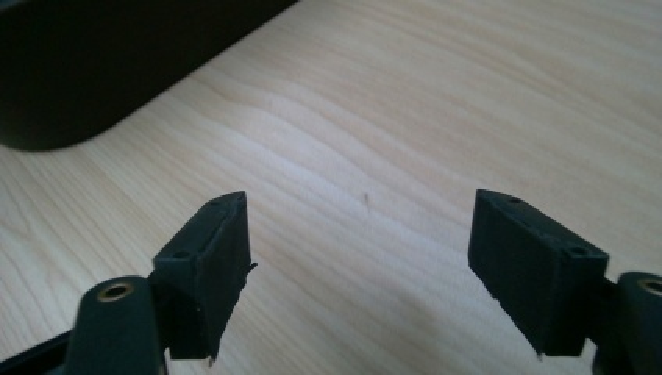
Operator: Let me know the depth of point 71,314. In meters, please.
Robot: 0.127 m
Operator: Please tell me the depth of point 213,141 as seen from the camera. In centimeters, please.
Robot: 16.9 cm
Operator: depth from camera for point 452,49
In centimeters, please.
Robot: 20.2 cm
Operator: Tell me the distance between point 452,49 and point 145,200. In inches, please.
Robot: 7.3 in
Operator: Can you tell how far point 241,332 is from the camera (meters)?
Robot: 0.123 m
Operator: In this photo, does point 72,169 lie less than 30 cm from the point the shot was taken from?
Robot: yes
